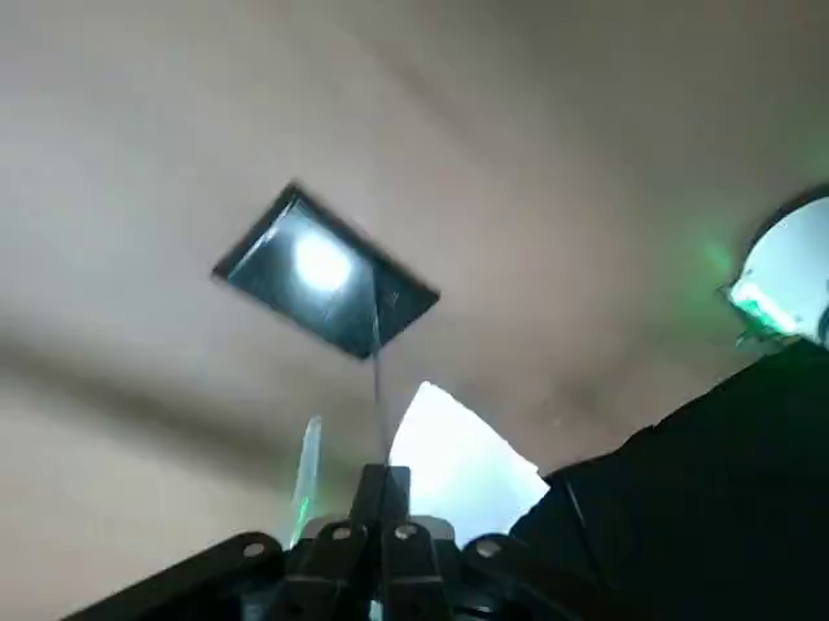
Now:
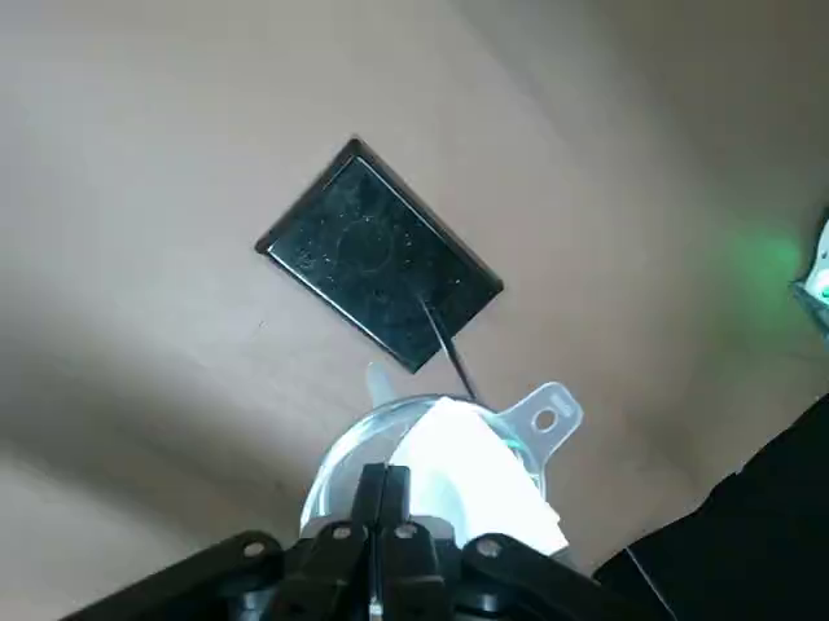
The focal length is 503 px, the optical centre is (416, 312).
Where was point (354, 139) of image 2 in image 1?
[292, 183]
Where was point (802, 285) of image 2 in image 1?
[729, 290]
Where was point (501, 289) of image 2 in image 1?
[439, 297]
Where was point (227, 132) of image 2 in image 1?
[175, 179]
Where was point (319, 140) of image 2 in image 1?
[262, 183]
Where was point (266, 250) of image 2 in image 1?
[224, 276]
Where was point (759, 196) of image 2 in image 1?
[695, 216]
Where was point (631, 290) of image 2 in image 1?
[563, 295]
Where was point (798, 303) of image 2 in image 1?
[724, 304]
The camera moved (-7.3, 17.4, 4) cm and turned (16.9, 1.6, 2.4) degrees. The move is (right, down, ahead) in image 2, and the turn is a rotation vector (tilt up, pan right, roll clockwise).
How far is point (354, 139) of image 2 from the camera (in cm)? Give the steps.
Same point in image 1: (292, 183)
Lens distortion: small
Without the rotation = (292, 183) rotated by (-16.9, -1.6, -2.4) degrees = (279, 339)
Disparity in y = 339 - 139 = 200 px
Pixels from centre = 339 - 312 = 27 px
Depth = (focal length × move down - pixels from centre × move ahead) / disparity = (503 × 17.4 - 27 × 4) / 200 = (8752.2 - 108) / 200 = 8644.2 / 200 = 43.2 cm
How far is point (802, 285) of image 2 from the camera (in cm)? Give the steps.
Same point in image 1: (729, 290)
Lens distortion: small
Without the rotation = (729, 290) rotated by (-16.9, -1.6, -2.4) degrees = (720, 427)
Disparity in y = 427 - 285 = 142 px
Pixels from centre = 427 - 312 = 115 px
Depth = (focal length × move down - pixels from centre × move ahead) / disparity = (503 × 17.4 - 115 × 4) / 142 = (8752.2 - 460) / 142 = 8292.2 / 142 = 58.4 cm
